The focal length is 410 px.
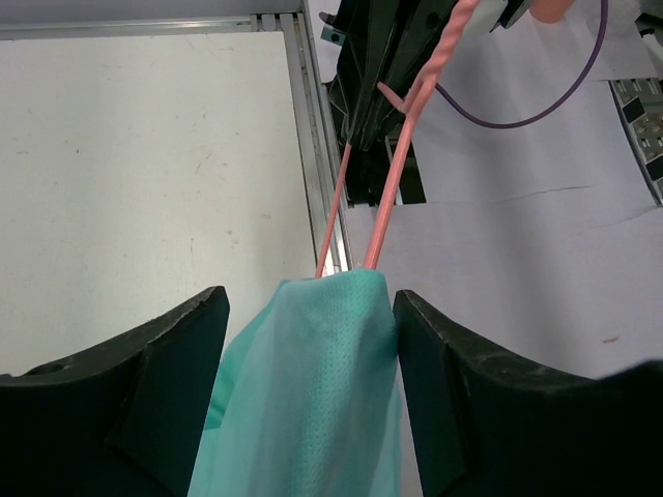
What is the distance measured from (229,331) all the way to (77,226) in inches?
9.42

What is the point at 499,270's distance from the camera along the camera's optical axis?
564mm

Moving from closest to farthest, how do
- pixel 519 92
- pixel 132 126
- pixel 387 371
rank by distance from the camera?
pixel 387 371, pixel 132 126, pixel 519 92

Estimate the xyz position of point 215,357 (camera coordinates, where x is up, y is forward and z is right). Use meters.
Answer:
(-0.036, 0.138, -0.037)

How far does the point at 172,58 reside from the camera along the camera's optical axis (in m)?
0.605

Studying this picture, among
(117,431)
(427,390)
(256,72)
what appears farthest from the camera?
(256,72)

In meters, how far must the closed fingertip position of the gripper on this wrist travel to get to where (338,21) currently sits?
0.223

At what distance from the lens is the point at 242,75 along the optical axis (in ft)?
2.000

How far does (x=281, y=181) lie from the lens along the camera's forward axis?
1.852ft

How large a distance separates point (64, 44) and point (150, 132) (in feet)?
0.653

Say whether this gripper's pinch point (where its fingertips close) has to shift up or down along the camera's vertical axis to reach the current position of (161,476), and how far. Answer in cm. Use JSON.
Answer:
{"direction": "down", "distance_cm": 3.6}

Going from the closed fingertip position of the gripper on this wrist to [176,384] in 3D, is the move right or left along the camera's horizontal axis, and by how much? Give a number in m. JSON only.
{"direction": "left", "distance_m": 0.032}

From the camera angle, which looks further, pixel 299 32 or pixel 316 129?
pixel 299 32

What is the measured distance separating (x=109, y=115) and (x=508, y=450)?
2.111 feet

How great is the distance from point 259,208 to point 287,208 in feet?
0.123

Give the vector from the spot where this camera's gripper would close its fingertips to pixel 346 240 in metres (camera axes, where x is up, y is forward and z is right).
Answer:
(0.033, 0.403, 0.036)

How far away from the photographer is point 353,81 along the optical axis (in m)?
0.271

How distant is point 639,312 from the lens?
22.35 inches

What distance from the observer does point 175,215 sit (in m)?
0.533

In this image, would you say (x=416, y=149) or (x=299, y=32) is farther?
(x=299, y=32)

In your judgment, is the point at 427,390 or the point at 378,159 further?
the point at 378,159

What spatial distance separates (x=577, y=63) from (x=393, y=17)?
0.637m

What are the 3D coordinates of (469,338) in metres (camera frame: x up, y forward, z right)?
(-0.020, 0.096, 0.035)

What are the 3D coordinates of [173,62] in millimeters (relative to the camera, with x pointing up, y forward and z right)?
(284, 603, -225)

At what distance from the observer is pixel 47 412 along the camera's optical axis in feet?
0.185

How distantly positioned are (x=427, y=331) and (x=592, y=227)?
0.627m

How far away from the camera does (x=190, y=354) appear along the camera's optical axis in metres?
0.114
